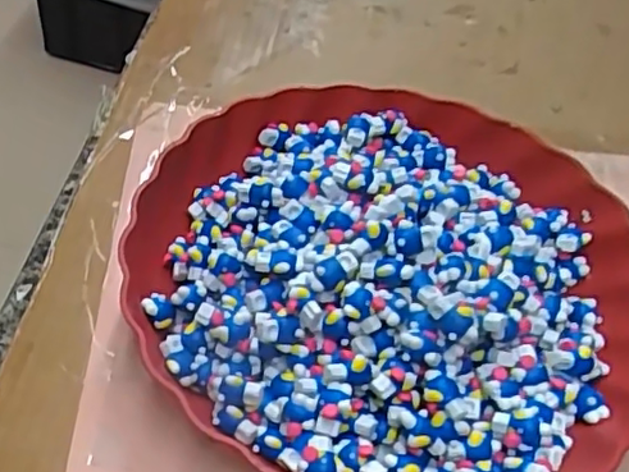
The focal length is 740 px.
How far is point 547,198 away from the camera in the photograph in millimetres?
421

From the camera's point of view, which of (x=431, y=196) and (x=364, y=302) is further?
(x=431, y=196)

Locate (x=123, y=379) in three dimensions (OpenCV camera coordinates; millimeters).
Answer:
(-91, 68, 338)

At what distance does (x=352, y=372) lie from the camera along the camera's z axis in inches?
12.16

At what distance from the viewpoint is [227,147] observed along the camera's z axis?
414 millimetres

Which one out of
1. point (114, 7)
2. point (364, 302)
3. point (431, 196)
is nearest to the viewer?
point (364, 302)

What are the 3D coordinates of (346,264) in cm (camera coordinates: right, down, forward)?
(1.2, 1.3, 32.9)

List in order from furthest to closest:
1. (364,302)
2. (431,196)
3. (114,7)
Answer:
1. (114,7)
2. (431,196)
3. (364,302)

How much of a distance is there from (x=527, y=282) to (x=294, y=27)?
0.294 metres

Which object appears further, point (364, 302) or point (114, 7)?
point (114, 7)

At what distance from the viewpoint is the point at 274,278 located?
13.43 inches

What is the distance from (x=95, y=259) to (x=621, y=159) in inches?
13.00

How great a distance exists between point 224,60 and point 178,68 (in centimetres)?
3.2

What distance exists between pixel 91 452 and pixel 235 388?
0.072 meters

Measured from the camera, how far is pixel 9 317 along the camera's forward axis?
14.17 inches

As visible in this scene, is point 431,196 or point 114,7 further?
point 114,7

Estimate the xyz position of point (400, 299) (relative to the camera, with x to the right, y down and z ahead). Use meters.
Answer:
(0.034, 0.028, 0.322)

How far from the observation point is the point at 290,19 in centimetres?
57.5

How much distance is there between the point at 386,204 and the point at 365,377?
0.286 ft

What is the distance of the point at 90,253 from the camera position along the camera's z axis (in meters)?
0.387

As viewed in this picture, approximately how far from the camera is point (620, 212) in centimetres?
40.7

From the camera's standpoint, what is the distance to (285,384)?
1.049 ft

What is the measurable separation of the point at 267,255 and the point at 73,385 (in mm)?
110
